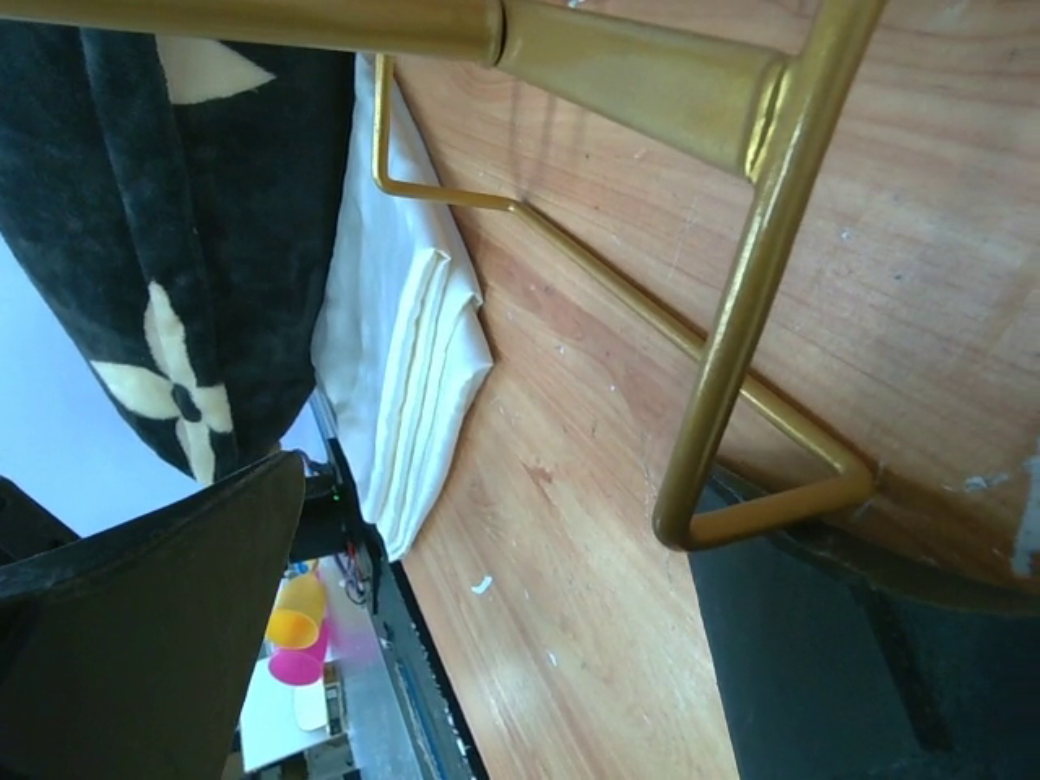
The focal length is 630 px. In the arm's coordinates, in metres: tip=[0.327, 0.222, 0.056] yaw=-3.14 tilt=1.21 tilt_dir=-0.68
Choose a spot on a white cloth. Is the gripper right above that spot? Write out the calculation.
White cloth: pixel (398, 350)
Going straight down, the gripper lands at: (642, 442)
Offset right in the picture: about -0.148 m
Offset up in the picture: about 0.002 m
Picture right, in the arm's axes = (cos(yaw), sin(yaw)) = (cos(-3.14), sin(-3.14)) = (-1.000, -0.002)
Picture up, in the arm's axes = (-sin(yaw), cos(yaw)) = (0.002, -1.000)
Move = offset right * picture right + offset up * picture up = -0.148 * (-1.000, -0.002) + 0.002 * (0.002, -1.000) = (0.148, -0.002) m
New position = tip + move = (0.327, 0.222) + (0.148, -0.002) = (0.475, 0.220) m
Distance to move = sqrt(0.148^2 + (-0.002)^2) = 0.148 m
Lined up (within 0.02 m)? 0.148 >= 0.02, so no
